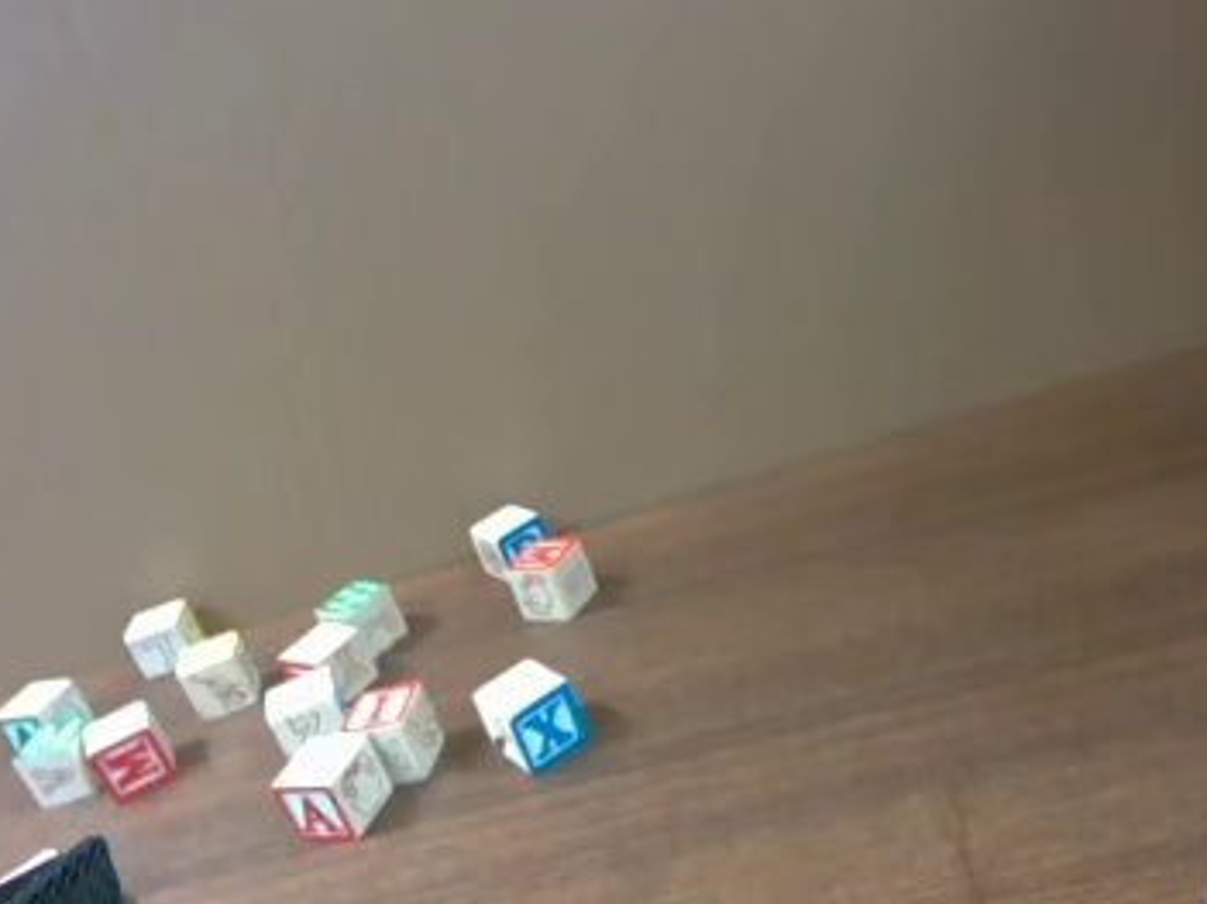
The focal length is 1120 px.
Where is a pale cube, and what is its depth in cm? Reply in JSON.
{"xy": [331, 785], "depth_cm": 42.5}
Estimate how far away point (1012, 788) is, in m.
0.36
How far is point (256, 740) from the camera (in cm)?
52.9
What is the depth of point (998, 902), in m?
0.32
